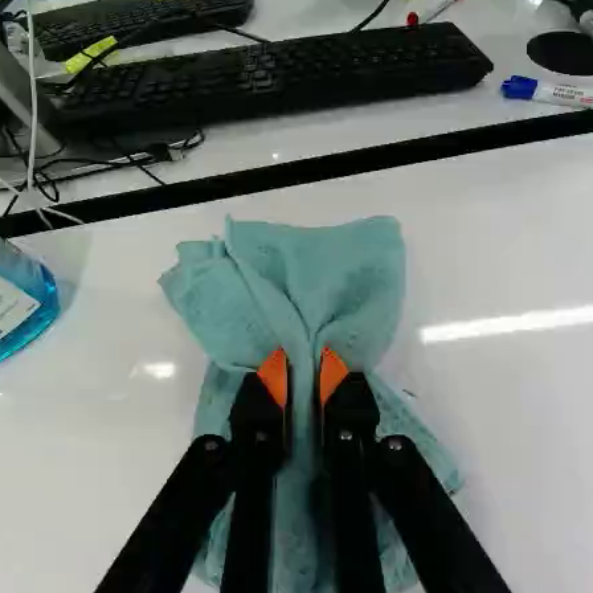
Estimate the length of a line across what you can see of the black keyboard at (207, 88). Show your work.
Actual size ≈ 43.3 cm
Endpoints: (58, 110), (479, 49)
Size in pixels = √((479 - 58)² + (110 - 49)²) = 425 px
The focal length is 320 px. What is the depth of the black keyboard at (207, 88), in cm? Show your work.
Distance from the camera = focal length × actual size / size in pixels = 320 × 43.3 / 425 = 32.6 cm
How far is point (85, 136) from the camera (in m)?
0.322
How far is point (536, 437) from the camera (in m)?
0.182
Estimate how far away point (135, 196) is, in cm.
30.7
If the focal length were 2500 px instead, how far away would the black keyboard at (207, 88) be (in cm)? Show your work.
Distance from the camera = focal length × actual size / size in pixels = 2500 × 43.3 / 425 = 254.7 cm
